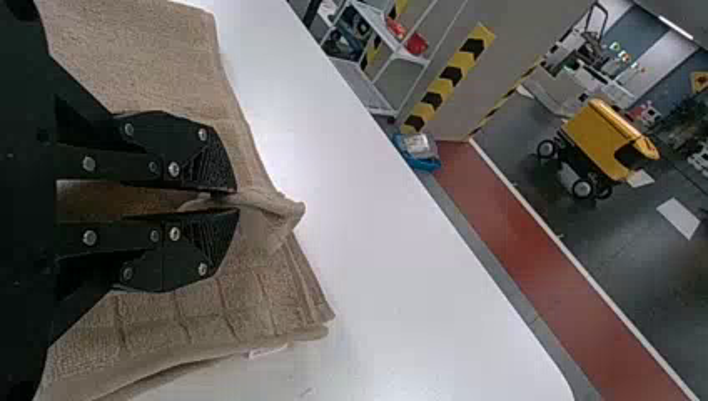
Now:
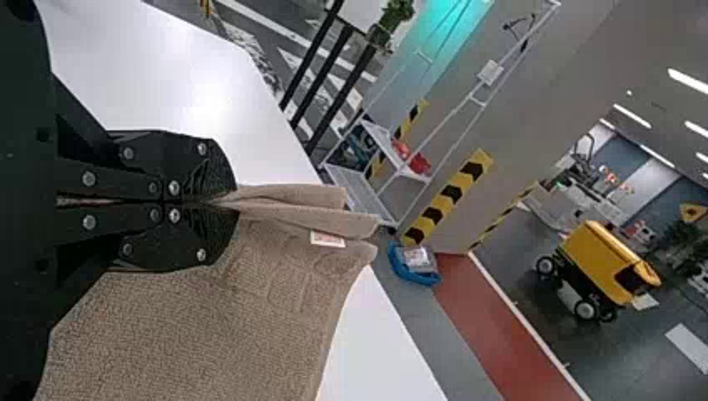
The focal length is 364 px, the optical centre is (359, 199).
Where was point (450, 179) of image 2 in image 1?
[449, 60]
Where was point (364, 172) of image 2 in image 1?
[360, 62]
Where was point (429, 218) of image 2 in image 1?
[429, 103]
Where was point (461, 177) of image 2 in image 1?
[461, 57]
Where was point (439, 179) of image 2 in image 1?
[438, 60]
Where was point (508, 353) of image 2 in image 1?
[506, 228]
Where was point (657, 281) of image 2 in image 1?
[655, 154]
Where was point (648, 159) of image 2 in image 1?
[665, 32]
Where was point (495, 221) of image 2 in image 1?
[496, 104]
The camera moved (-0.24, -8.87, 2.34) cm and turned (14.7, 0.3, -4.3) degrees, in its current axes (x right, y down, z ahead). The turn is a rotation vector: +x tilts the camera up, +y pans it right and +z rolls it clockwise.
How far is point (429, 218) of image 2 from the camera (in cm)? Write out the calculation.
In image 1: (429, 103)
Lens distortion: small
Corrected for the turn = (429, 103) rotated by (-14.7, -0.3, 4.3) degrees = (428, 204)
Shift in y = 204 - 218 = -14 px
Pixels from centre = 204 - 199 = 5 px
Depth = (focal length · move down - pixels from centre · move ahead) / shift = (364 · (-8.87) - 5 · 2.34) / (-14) = (-3228.68 - 11.7) / (-14) = -3240.38 / (-14) = 231.5 cm
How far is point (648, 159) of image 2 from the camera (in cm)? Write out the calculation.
In image 1: (665, 32)
Lens distortion: small
Corrected for the turn = (665, 32) rotated by (-14.7, -0.3, 4.3) degrees = (648, 156)
Shift in y = 156 - 159 = -3 px, too small to triangulate
Depth ≈ 744.1 cm
